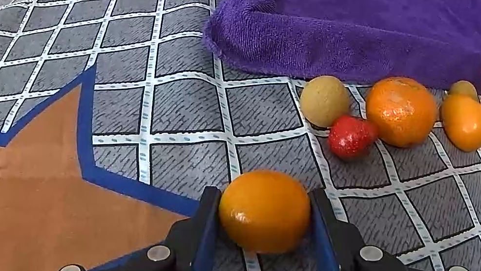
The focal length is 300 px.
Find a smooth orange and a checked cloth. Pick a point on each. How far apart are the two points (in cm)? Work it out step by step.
Smooth orange: pixel (263, 212), depth ≈ 9.7 cm
Checked cloth: pixel (152, 99), depth ≈ 14.9 cm
Offset in the image plane ≈ 7.1 cm
Depth offset = 14.9 − 9.7 = 5.2 cm
Distance = √(offset in the image plane² + depth offset²) = √(7.1² + 5.2²) = 8.8 cm
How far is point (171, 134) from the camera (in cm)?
13.7
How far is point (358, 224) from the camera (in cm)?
12.0
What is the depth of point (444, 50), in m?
0.176
